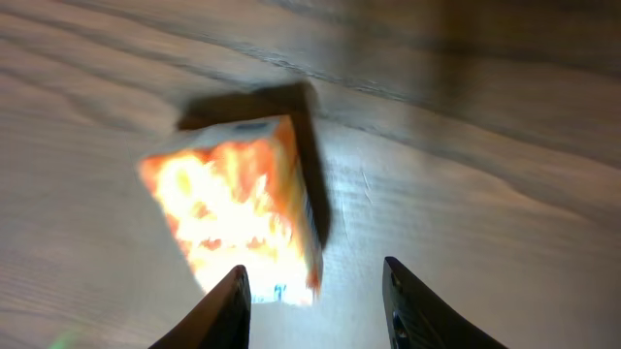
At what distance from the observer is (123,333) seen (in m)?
0.24

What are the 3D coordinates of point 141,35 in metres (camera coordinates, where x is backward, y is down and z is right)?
(-0.109, -0.048, -0.058)

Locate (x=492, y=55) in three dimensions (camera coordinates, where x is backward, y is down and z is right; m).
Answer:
(-0.093, -0.035, 0.055)

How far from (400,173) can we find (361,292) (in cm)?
7.4

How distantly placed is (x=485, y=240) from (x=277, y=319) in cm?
12.4

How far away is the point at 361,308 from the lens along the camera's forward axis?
0.17 m

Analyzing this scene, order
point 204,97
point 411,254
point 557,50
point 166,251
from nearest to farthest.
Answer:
point 557,50
point 204,97
point 411,254
point 166,251

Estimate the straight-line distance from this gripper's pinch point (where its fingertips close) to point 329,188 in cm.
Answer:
4.6

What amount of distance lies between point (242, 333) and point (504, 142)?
0.340ft

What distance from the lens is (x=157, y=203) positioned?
0.15 meters

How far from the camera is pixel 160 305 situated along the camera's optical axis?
8.06 inches

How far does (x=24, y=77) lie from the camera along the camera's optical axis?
127mm

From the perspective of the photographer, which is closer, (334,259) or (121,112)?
(121,112)

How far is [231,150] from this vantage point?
0.331ft

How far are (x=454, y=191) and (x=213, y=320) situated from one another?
95 mm

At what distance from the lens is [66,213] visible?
0.17 metres

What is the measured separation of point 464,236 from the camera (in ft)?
0.42

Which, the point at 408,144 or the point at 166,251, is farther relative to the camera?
the point at 166,251

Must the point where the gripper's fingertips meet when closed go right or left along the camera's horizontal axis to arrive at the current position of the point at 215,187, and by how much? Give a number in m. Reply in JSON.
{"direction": "left", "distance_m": 0.031}

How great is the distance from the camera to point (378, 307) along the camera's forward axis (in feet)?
0.54

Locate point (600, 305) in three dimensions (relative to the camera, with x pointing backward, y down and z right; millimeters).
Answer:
(-136, 58, 127)

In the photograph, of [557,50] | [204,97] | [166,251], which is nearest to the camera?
[557,50]

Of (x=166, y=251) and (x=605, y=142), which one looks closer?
(x=605, y=142)

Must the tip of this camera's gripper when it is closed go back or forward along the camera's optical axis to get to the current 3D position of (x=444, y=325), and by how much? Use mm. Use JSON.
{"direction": "back", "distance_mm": 37}

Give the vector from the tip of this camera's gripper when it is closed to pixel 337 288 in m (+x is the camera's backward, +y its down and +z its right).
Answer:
(-0.068, 0.025, 0.015)

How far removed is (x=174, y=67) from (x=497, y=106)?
0.11 metres
